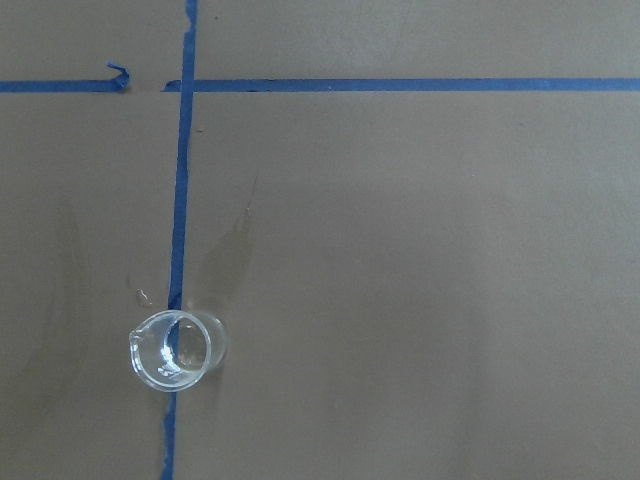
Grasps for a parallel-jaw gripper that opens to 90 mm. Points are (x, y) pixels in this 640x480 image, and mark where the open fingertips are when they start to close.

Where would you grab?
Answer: [[164, 295], [197, 398]]

